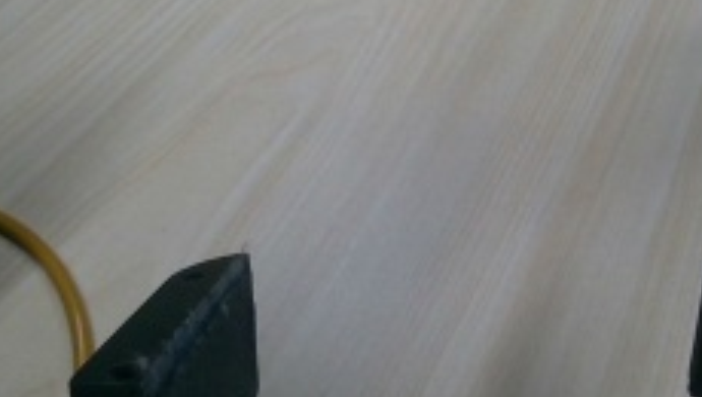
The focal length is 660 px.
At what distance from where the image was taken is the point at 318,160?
0.220m

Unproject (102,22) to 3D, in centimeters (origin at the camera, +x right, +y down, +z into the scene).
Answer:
(-9.4, -6.6, 27.0)

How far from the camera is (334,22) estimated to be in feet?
0.855

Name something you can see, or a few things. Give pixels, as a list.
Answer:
- thin brass wire hoop (1, 236)

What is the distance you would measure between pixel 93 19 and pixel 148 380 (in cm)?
23.1

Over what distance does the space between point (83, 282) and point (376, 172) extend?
0.305 feet

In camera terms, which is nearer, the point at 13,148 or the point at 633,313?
the point at 633,313

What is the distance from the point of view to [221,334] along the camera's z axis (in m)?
0.090

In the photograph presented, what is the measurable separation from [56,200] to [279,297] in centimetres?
8.2

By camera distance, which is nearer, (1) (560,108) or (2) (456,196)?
(2) (456,196)

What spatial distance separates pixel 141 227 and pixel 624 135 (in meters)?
0.158

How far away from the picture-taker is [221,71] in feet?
0.814

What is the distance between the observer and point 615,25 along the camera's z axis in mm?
249

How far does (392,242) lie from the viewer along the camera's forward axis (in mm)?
198

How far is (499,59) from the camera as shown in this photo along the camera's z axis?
24.3cm

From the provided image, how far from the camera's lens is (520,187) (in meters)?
0.206

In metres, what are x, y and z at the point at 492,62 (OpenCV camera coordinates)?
(0.052, -0.049, 0.242)

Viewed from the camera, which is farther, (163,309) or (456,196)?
(456,196)
